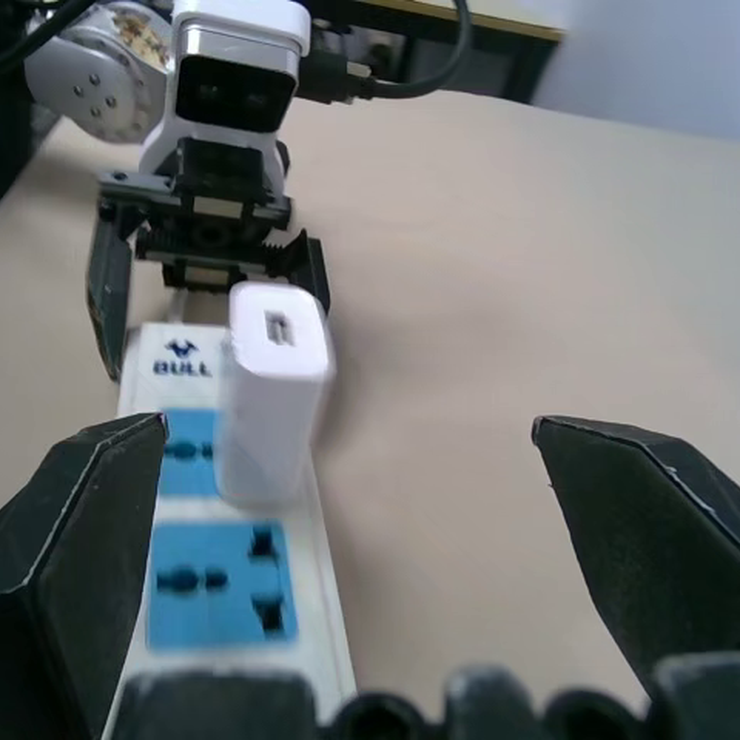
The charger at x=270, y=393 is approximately 2.7 centimetres in width.
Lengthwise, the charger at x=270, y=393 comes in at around 6.0 centimetres.
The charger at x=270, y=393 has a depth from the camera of 14.5 centimetres.
